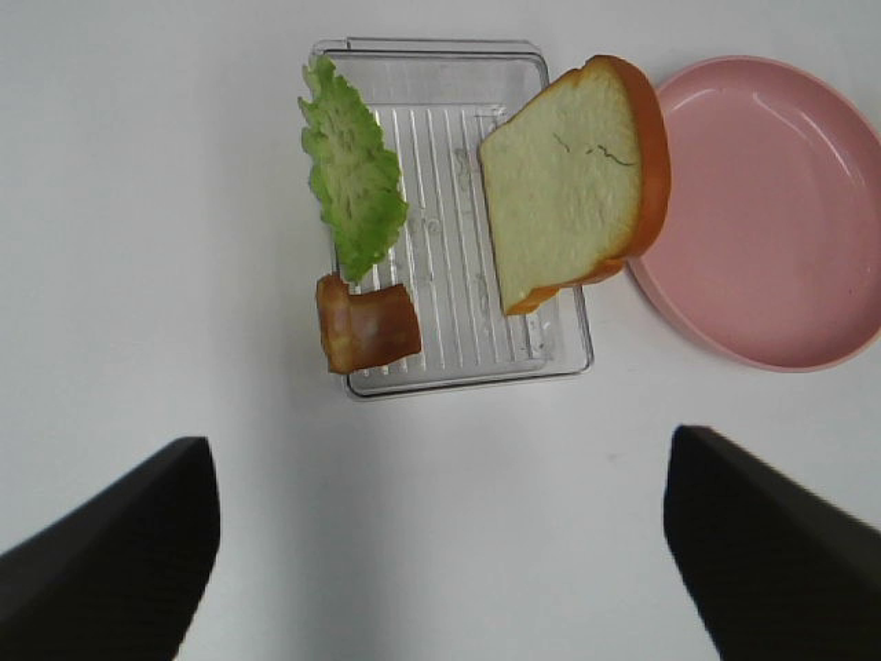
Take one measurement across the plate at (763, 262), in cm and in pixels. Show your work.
Actual span: about 20.6 cm
Edges: (755, 58), (755, 365)
Apparent span = 365 - 58 = 307 px
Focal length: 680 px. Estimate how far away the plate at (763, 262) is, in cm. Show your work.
Depth = focal length * actual span / apparent span = 680 * 20.6 / 307 = 45.6 cm
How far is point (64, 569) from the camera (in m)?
0.077
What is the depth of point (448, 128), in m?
0.427
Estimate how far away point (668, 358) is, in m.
0.428
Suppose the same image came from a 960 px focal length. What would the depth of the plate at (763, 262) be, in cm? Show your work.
Depth = focal length * actual span / apparent span = 960 * 20.6 / 307 = 64.4 cm
